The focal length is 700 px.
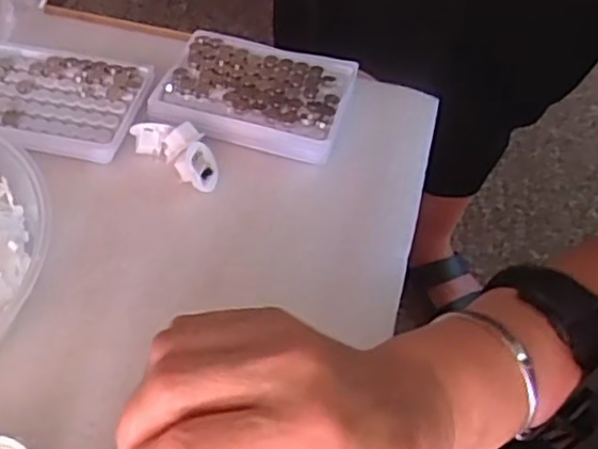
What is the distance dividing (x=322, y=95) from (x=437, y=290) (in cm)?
82.2

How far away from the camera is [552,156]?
64.05 inches

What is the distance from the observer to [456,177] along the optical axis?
1.080m

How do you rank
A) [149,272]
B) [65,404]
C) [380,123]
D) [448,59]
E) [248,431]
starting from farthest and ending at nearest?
[448,59] → [380,123] → [149,272] → [65,404] → [248,431]

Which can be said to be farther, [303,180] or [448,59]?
[448,59]

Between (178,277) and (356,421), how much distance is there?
0.623 feet

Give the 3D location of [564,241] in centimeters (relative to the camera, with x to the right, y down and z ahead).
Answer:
(52.7, 3.1, 148.1)

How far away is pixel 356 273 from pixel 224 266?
0.079 metres

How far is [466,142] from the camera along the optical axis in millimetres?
994

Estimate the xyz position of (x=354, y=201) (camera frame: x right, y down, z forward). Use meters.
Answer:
(0.035, -0.016, 0.467)

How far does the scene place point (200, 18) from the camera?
1.932 metres

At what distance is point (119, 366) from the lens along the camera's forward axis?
37.0 cm

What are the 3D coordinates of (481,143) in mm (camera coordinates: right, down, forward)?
(250, -114, 1004)

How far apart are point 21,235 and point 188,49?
0.196 meters

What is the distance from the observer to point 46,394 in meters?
0.354

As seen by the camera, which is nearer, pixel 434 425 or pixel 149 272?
pixel 434 425

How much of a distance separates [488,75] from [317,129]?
451 mm

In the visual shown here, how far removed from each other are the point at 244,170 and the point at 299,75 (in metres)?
0.087

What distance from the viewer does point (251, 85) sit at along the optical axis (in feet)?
1.619

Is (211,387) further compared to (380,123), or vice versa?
(380,123)

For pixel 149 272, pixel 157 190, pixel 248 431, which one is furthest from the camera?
pixel 157 190

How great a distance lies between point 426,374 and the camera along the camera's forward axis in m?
0.292

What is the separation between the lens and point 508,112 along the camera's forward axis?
0.947 metres
